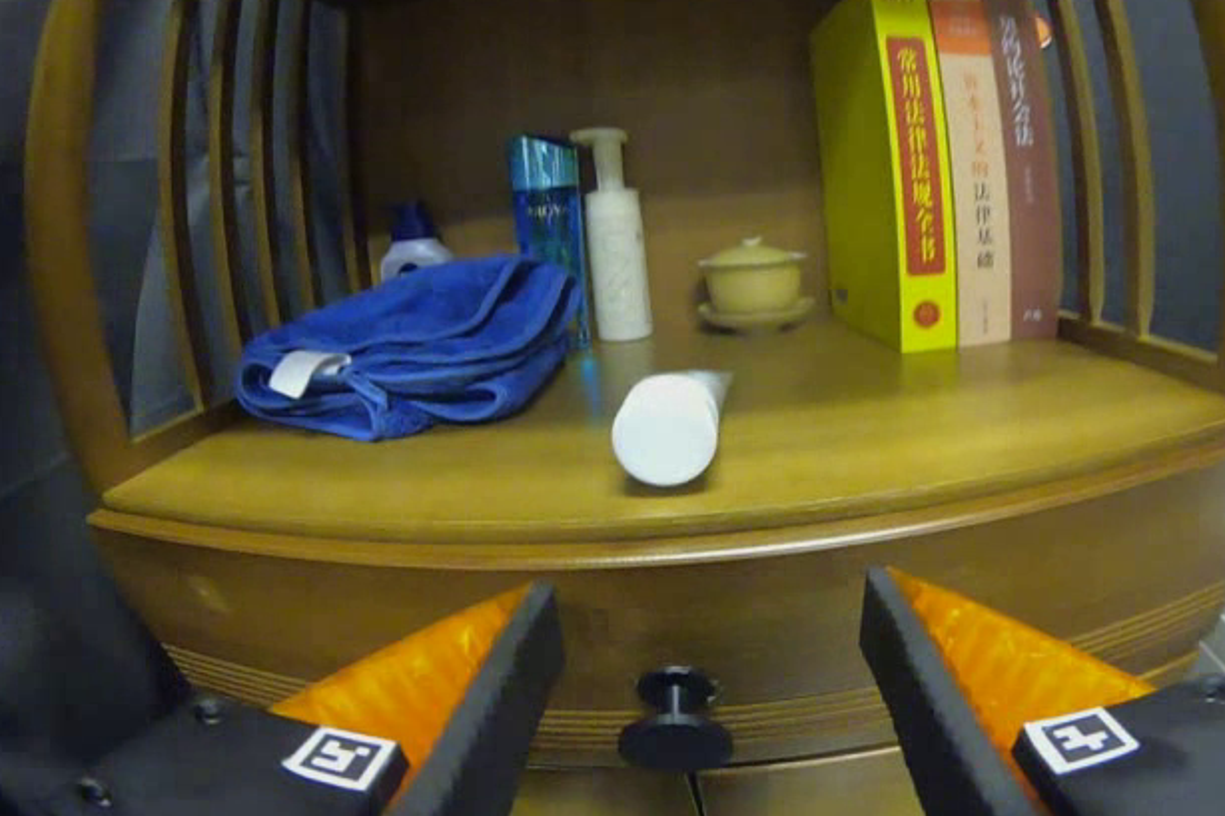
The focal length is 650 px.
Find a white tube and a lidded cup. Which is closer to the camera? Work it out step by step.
White tube: at (669, 427), depth ≈ 23.8 cm
Lidded cup: at (753, 282), depth ≈ 49.4 cm
Compare the depths: 23.8 < 49.4
Closer: white tube
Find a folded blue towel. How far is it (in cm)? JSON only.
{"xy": [419, 350], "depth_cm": 32.8}
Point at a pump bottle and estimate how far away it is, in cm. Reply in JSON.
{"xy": [615, 238], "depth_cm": 52.1}
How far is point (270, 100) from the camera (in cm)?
39.1
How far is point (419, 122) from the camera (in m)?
0.536
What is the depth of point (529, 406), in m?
0.365
